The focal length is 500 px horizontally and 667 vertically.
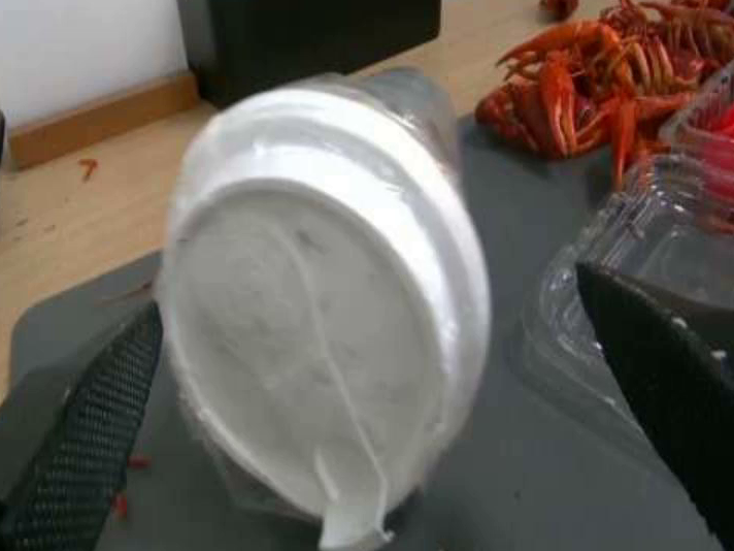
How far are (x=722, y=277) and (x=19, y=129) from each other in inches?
17.57

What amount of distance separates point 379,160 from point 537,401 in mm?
98

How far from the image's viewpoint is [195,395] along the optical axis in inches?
5.31

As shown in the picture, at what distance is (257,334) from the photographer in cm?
12.3

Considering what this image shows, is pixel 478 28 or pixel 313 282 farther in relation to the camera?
pixel 478 28

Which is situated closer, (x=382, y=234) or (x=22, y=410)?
(x=22, y=410)

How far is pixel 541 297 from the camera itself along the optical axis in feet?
0.660

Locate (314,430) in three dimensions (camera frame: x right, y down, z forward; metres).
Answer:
(-0.013, 0.029, 0.125)

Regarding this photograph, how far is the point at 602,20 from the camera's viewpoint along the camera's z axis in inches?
14.67

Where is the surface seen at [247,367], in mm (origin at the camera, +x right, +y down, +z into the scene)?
(-31, 18, 127)

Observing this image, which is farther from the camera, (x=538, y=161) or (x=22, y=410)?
(x=538, y=161)

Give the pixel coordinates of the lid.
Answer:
(324,333)

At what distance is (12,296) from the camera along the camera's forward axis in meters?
0.253

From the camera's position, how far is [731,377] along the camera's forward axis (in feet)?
0.269

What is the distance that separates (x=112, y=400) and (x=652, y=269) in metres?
0.195

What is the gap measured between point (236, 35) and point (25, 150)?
18.0 cm

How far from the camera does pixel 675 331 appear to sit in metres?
0.092

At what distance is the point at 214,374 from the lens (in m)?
0.132
